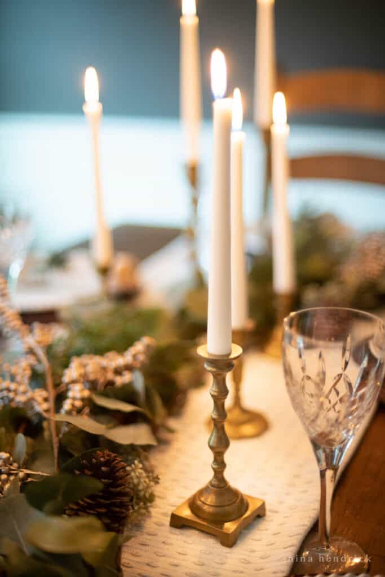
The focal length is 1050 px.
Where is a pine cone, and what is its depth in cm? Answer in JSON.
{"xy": [110, 493], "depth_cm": 87.7}
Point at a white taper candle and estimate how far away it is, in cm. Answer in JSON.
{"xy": [221, 217], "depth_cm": 86.9}
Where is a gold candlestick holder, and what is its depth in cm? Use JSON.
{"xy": [218, 491], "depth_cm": 93.5}
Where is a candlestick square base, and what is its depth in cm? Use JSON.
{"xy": [218, 528], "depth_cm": 92.2}
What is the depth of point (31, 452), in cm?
96.4
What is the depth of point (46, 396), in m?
1.031
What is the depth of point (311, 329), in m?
0.964
